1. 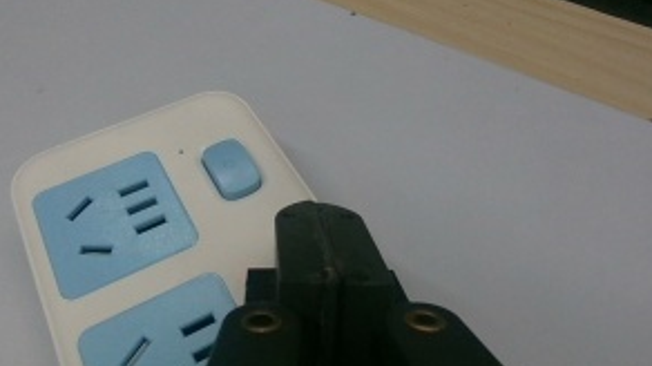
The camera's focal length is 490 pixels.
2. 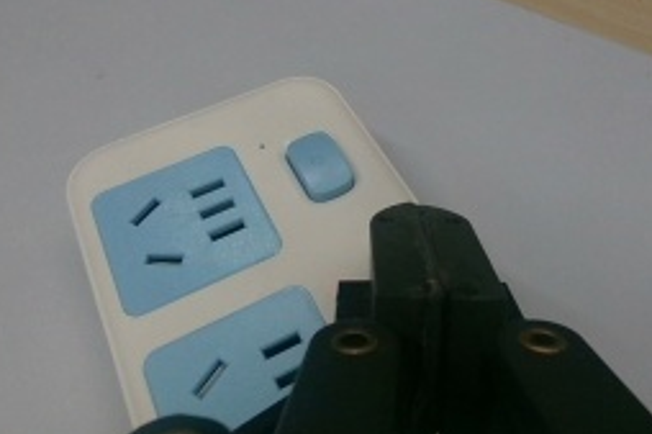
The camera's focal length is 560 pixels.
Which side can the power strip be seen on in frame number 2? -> left
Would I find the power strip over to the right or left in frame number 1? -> left
